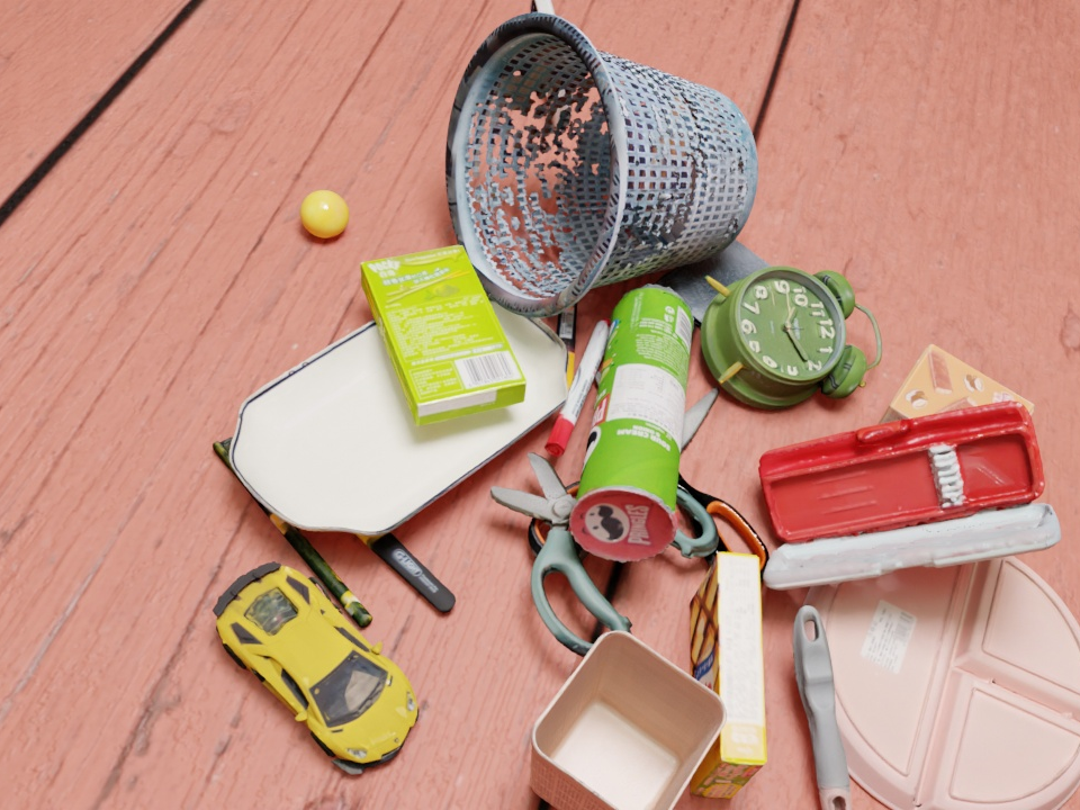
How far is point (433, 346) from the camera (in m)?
0.782
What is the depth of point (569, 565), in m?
0.718
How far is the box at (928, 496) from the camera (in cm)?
72.7
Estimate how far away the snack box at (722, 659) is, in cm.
68.6
